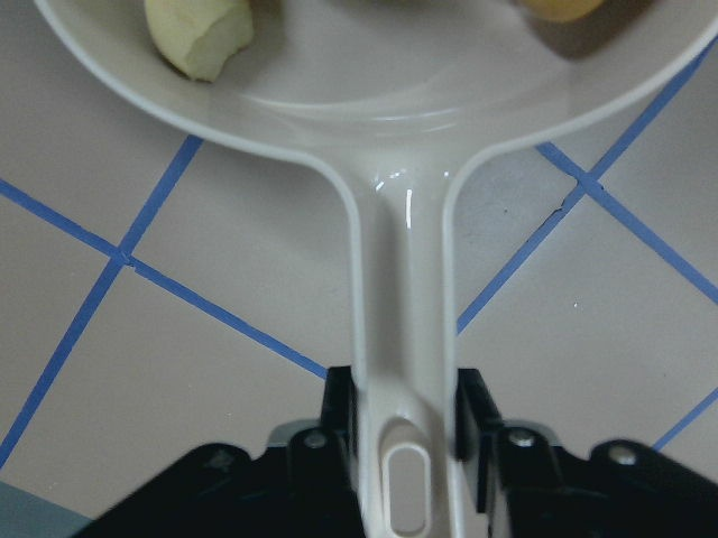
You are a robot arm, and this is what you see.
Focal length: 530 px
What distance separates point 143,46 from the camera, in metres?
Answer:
0.178 metres
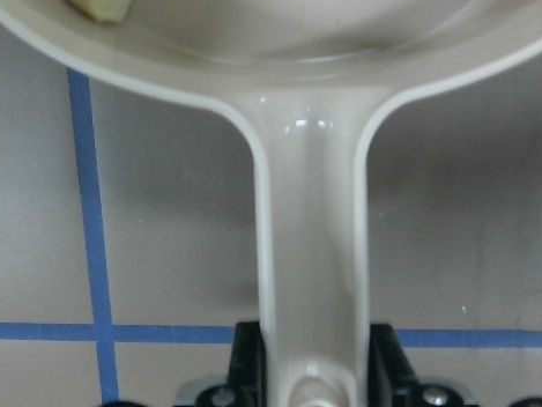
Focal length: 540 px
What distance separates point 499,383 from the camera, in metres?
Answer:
0.269 metres
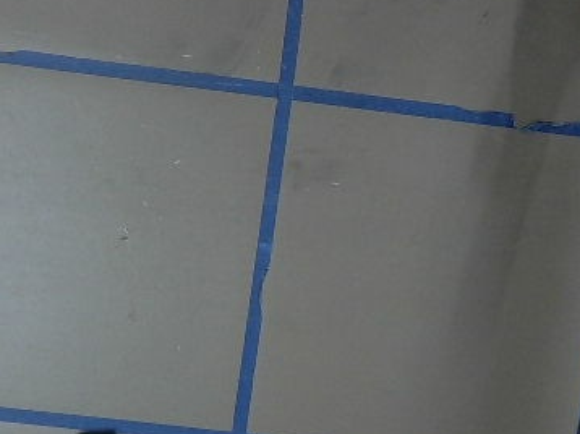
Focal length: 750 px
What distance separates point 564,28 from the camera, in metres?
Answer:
0.489 metres
